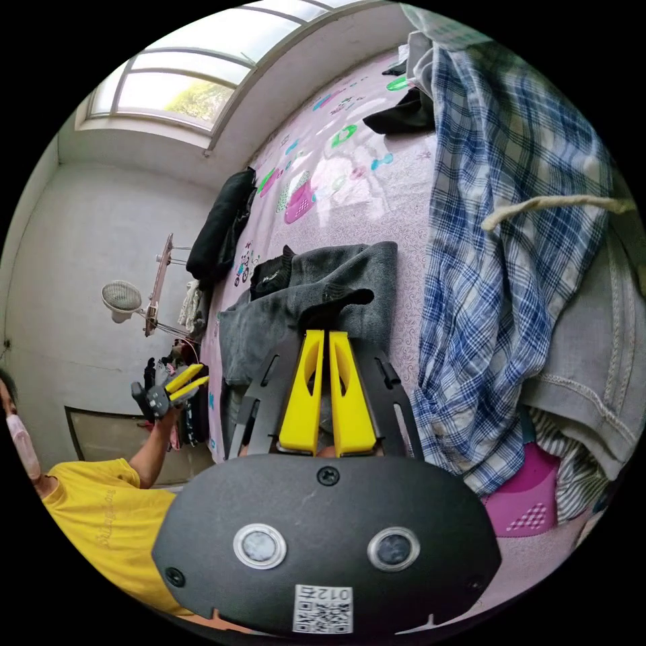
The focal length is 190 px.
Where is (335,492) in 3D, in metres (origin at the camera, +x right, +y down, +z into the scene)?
(0.003, 0.044, 0.039)

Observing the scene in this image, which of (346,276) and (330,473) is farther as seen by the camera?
(346,276)

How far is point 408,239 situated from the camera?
0.720 ft

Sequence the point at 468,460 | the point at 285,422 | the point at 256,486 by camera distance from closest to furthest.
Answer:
the point at 256,486 < the point at 285,422 < the point at 468,460

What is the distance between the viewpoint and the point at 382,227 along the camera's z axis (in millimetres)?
249

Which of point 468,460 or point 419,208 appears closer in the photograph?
point 468,460

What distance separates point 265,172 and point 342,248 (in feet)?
3.13

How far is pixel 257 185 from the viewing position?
2.732ft

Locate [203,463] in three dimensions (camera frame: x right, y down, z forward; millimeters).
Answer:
(-1447, 1612, 1631)

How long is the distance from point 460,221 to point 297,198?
46.0 cm

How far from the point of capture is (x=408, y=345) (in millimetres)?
206

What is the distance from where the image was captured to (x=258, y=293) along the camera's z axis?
0.45 metres

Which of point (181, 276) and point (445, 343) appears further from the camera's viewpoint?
point (181, 276)

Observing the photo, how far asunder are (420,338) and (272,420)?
15.7 centimetres

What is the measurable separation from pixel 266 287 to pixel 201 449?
7.763 ft

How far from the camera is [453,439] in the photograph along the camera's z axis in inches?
4.72

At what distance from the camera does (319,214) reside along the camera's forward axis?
0.37m

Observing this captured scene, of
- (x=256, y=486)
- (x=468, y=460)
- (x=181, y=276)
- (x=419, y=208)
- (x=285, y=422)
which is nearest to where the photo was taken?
(x=256, y=486)

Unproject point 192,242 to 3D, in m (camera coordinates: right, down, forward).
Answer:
(-1.413, -0.917, 1.601)

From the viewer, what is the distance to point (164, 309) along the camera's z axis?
143.7cm

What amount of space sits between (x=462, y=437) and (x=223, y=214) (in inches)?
42.37

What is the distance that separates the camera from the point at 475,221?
111 millimetres

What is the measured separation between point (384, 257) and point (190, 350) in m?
1.38
